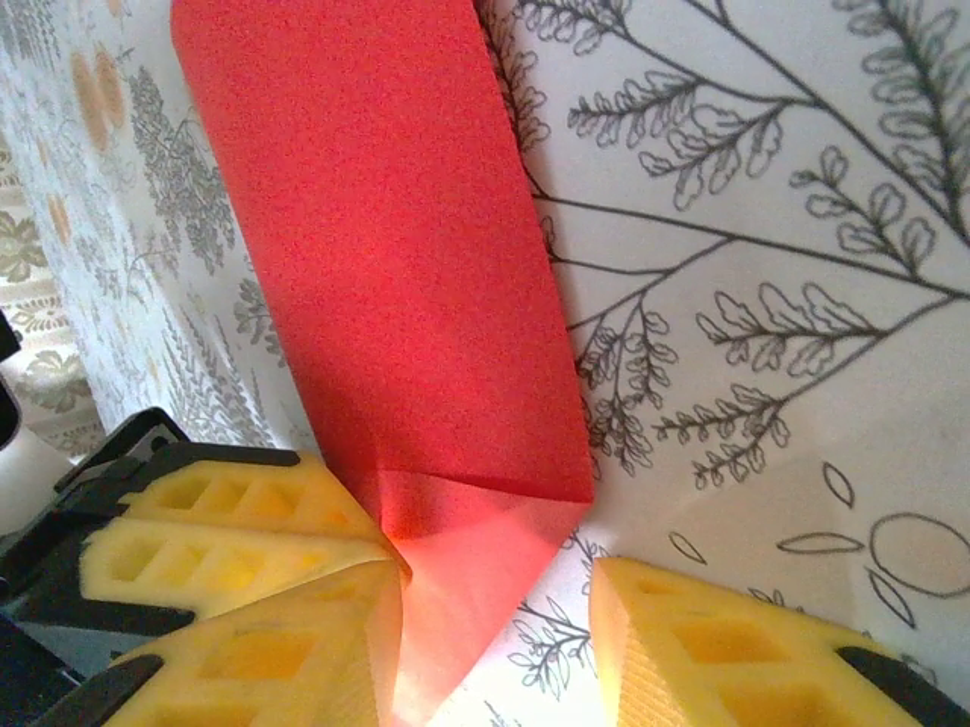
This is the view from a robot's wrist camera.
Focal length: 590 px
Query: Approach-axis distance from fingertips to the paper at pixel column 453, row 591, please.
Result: 23 millimetres.
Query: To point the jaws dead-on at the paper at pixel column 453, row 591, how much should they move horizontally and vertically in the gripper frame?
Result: Left 9 millimetres, down 25 millimetres.
